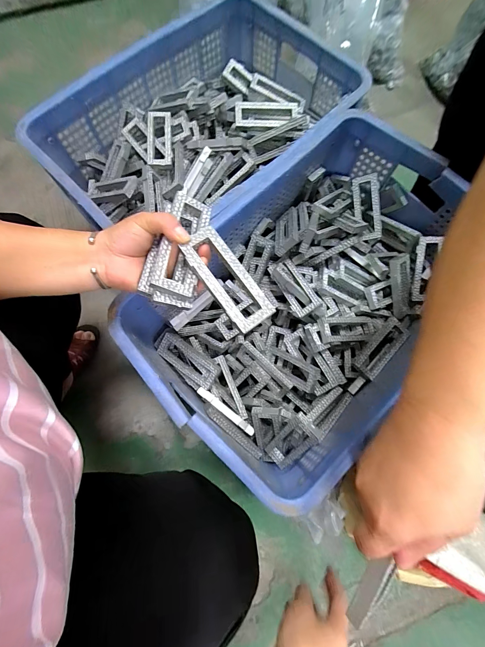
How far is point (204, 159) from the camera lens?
0.524 m

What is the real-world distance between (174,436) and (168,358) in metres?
0.210

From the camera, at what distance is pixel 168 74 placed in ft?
1.985

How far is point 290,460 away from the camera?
42.8cm

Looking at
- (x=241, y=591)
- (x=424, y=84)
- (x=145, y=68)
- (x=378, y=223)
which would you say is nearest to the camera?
(x=241, y=591)

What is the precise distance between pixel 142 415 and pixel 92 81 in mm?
645

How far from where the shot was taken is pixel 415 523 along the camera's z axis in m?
0.168

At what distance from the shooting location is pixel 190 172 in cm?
54.5

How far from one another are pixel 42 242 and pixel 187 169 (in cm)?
35.9

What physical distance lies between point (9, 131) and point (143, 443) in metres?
0.948

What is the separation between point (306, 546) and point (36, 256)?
2.137 feet

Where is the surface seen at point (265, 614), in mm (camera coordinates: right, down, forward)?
(41, 524, 511)

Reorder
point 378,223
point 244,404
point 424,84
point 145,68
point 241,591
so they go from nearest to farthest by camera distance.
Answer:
point 241,591
point 244,404
point 378,223
point 145,68
point 424,84

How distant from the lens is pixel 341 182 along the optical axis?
1.863 ft

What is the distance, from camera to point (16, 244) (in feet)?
0.874

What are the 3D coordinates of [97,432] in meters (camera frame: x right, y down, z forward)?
(-0.309, 0.232, 0.605)

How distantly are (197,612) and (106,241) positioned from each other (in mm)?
354

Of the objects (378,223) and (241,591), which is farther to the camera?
(378,223)

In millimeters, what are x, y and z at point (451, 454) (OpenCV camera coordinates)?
(121, 75, 164)

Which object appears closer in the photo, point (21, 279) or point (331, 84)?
point (21, 279)

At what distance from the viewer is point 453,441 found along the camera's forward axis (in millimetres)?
164

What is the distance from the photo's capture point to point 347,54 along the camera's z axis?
2.346 ft

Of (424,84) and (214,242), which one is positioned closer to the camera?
(214,242)
